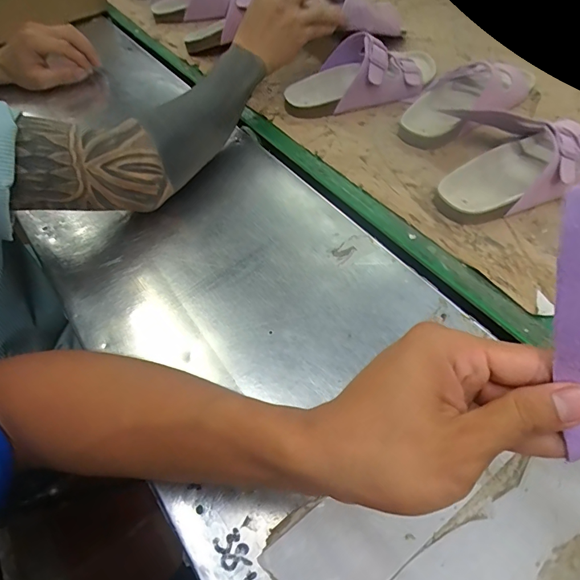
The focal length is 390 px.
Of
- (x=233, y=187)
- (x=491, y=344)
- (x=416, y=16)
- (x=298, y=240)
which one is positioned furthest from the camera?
(x=416, y=16)

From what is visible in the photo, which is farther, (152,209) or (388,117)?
(388,117)

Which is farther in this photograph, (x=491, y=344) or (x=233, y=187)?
(x=233, y=187)

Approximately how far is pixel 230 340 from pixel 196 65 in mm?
508

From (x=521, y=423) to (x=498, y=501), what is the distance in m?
0.135

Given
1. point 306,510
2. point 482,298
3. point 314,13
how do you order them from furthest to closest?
point 314,13 → point 482,298 → point 306,510

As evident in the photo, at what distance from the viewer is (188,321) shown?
36.2cm

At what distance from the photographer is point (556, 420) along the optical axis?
6.94 inches

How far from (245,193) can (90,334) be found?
0.226 meters

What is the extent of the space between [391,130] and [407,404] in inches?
17.70

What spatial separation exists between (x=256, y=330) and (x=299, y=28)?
42.4cm

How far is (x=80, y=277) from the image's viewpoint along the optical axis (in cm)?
40.3

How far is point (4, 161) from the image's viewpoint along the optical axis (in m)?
0.326

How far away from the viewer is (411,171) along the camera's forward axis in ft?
1.588

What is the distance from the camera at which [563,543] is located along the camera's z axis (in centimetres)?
25.6

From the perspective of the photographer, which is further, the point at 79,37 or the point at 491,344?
the point at 79,37

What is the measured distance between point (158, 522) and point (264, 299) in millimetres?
859

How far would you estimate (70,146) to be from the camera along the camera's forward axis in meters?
0.358

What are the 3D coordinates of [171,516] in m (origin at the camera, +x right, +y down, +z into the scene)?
(-0.084, 0.161, 0.277)

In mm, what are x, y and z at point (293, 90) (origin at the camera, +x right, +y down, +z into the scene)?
(4, -286, 561)

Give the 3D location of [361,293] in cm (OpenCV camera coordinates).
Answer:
(6.9, 0.3, 37.5)

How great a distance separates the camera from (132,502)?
96.7 centimetres

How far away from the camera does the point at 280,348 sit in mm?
345
